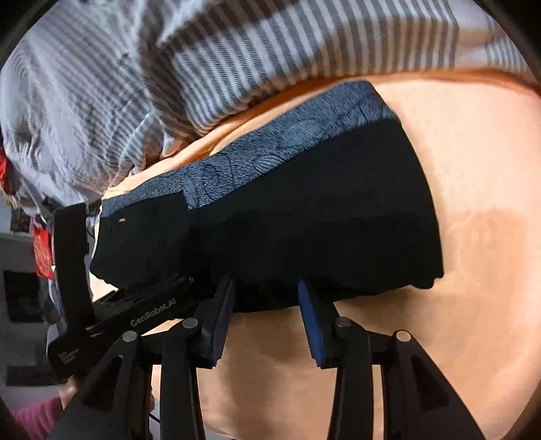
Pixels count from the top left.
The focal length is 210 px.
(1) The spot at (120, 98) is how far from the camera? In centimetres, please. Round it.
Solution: 18 centimetres.
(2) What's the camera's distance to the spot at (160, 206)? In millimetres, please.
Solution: 258 millimetres.
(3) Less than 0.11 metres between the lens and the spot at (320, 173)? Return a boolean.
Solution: False
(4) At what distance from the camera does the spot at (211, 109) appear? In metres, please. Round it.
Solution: 0.21 metres.
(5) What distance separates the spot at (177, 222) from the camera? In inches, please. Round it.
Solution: 9 inches.
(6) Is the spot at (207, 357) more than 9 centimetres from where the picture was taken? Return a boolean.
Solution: False
